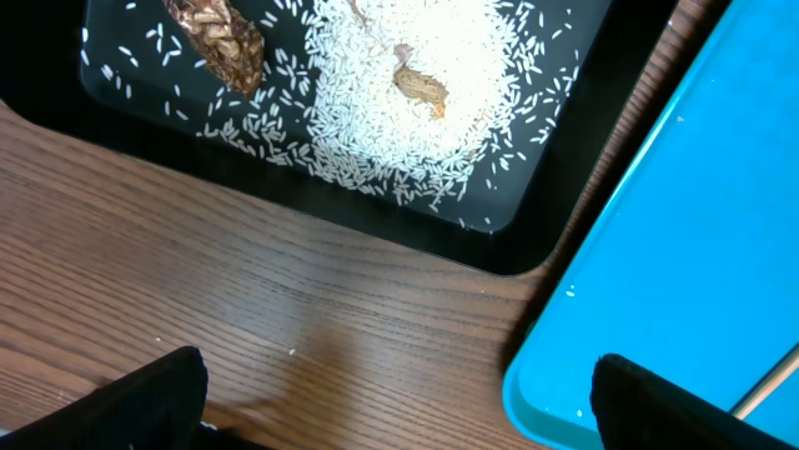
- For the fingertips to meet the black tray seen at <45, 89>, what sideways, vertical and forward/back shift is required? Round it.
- 17 cm to the left, then 5 cm up, then 13 cm forward
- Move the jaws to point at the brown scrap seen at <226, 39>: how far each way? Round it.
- 8 cm to the left, then 7 cm up
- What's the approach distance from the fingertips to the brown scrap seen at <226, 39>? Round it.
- 13 cm
